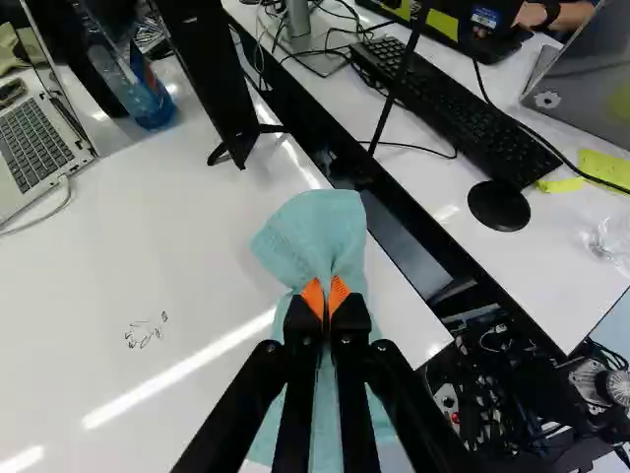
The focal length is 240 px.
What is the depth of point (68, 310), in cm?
30.6
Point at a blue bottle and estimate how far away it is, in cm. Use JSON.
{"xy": [133, 89], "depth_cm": 38.4}
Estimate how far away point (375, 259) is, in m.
0.330
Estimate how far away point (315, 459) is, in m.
0.162
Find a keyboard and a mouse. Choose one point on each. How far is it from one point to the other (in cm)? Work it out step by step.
Keyboard: at (453, 109), depth: about 40.3 cm
Mouse: at (499, 206), depth: about 35.0 cm
Difference across the image: about 18.0 cm
Depth difference = 40.3 - 35.0 = 5.3 cm
Total distance = sqrt(difference across the image^2 + depth difference^2) = sqrt(18.0^2 + 5.3^2) = 18.8 cm
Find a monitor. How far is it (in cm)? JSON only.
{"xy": [212, 80], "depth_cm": 24.5}
